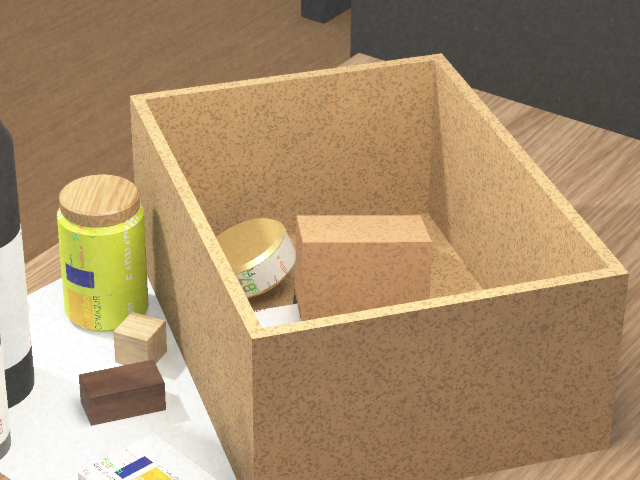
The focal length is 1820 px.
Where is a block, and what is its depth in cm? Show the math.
Pixel: (140, 339)
Edges: (114, 339), (165, 337)
Apparent size = √((165 − 114)² + (339 − 337)²) = 51 px
Physical size ≈ 4.4 cm
Distance from the camera = focal length × physical size / apparent size = 1820 × 4.4 / 51 = 157.0 cm
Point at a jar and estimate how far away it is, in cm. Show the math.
Pixel: (102, 251)
Edges: (97, 175), (109, 330)
Apparent size = √((109 − 97)² + (330 − 175)²) = 155 px
Physical size ≈ 13.8 cm
Distance from the camera = focal length × physical size / apparent size = 1820 × 13.8 / 155 = 162.0 cm
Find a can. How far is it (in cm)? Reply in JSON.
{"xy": [258, 254], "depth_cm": 162.3}
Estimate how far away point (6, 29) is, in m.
3.85
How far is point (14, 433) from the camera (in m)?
1.50
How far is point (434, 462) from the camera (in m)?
1.43
